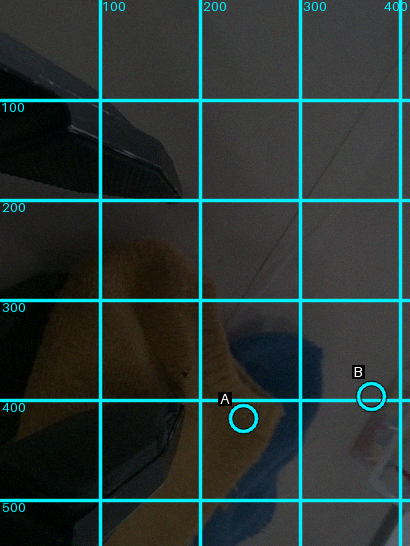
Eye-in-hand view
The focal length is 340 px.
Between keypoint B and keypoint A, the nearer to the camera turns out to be keypoint A.
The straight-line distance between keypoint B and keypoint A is 21.5 centimetres.
